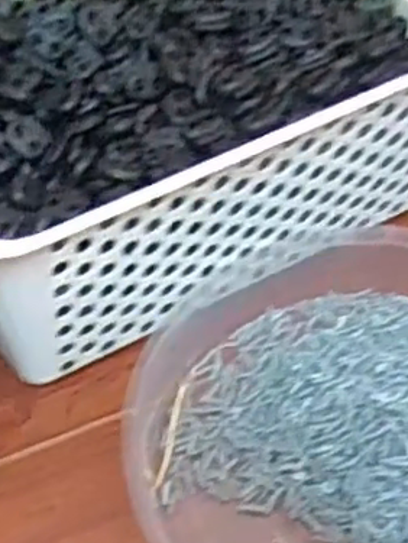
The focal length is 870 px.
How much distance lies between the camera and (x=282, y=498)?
1.255 feet

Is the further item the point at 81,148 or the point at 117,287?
the point at 81,148

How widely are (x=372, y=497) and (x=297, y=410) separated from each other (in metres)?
0.053

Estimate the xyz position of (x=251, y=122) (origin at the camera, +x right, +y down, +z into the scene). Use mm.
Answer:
(21, -69, 435)

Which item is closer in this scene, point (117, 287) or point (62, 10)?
point (117, 287)

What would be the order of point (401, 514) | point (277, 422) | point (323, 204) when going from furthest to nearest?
point (323, 204) > point (277, 422) > point (401, 514)

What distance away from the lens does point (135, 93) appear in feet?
1.479

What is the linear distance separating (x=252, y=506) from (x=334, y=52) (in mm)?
235

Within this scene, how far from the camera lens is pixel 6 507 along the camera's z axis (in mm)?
382

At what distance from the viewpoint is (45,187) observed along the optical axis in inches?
16.46

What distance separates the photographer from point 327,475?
1.258 feet

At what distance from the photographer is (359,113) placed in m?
0.413

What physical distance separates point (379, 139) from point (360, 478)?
0.524 feet

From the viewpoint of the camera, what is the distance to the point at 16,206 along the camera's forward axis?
1.337 ft

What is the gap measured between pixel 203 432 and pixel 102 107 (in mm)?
168

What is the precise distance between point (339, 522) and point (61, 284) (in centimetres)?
15.7

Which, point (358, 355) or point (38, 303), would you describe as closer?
point (38, 303)

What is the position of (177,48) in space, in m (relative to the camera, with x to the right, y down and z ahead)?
(-0.015, -0.111, 0.466)

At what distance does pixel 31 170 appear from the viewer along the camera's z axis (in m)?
0.424

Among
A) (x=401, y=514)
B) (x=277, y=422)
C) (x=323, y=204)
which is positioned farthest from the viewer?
(x=323, y=204)

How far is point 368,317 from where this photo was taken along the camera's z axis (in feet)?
1.489

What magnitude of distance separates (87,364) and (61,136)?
11.1 cm

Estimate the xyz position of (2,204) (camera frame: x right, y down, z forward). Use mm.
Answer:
(-93, -30, 404)
